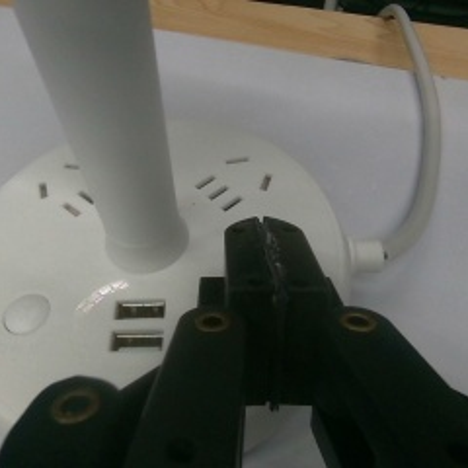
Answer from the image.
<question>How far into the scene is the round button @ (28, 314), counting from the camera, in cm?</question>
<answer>11.3 cm.</answer>
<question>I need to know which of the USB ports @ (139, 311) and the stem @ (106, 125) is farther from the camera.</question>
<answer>The USB ports.</answer>
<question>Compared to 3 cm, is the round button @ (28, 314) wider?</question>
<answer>No.</answer>
